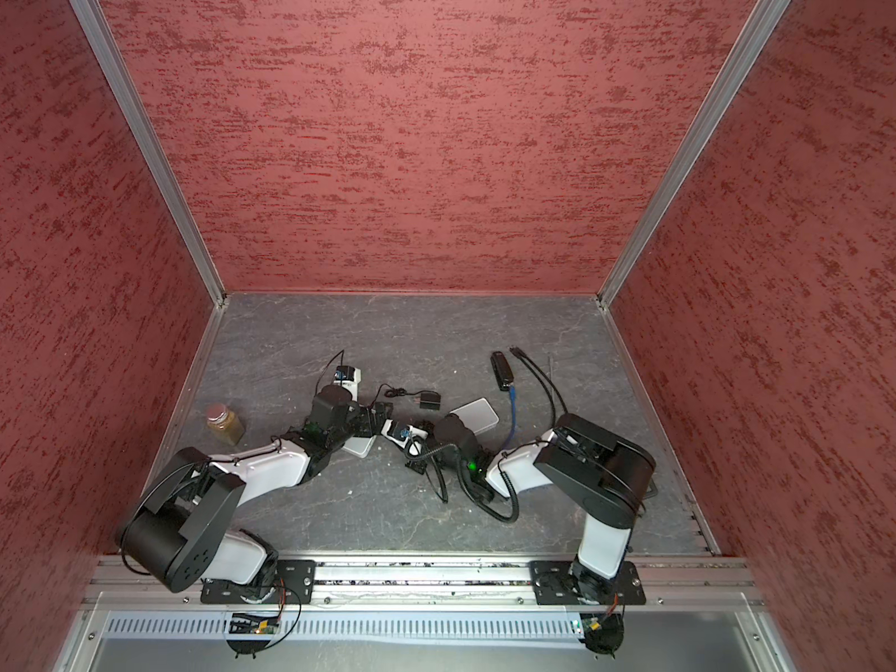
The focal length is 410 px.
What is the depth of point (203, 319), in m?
1.207
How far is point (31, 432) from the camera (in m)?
0.627
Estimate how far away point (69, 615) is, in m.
0.704
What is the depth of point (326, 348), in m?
1.112
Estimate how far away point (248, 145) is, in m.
0.914
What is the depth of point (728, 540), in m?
0.824
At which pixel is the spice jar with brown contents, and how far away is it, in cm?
(228, 423), 87.0 cm
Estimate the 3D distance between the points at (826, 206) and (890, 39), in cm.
22.1
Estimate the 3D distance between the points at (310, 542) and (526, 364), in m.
0.673
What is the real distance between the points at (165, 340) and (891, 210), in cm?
133.4
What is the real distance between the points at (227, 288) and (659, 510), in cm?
126.3
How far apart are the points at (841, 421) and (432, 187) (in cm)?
85.3
